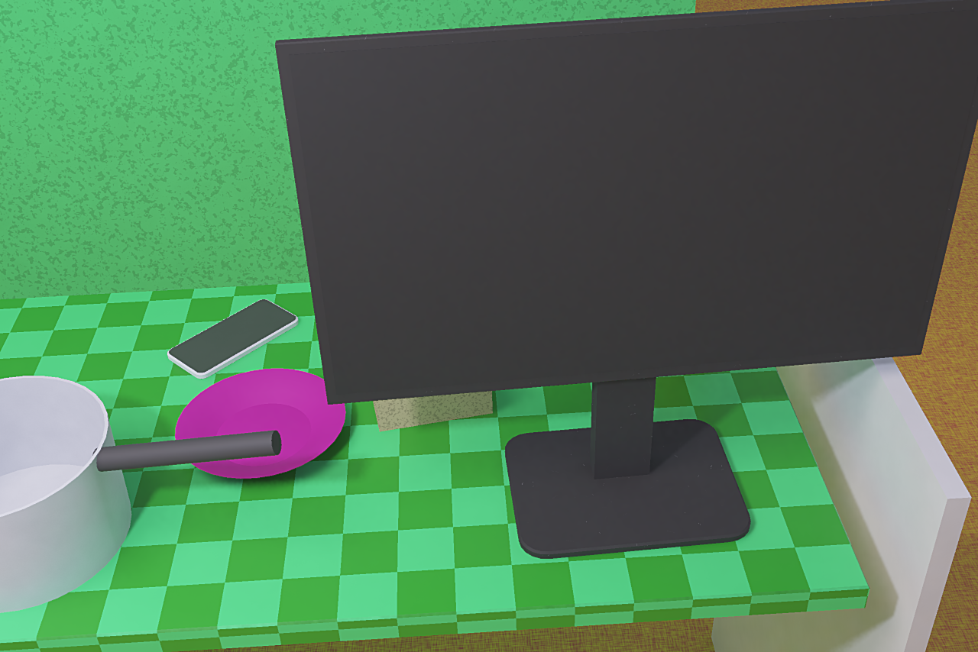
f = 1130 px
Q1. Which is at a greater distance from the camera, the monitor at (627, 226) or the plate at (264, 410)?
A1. the plate

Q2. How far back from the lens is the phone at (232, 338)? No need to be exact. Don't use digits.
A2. one hundred thirty-three centimetres

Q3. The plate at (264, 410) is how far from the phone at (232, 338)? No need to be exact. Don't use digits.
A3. fourteen centimetres

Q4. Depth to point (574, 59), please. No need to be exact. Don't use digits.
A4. eighty-five centimetres

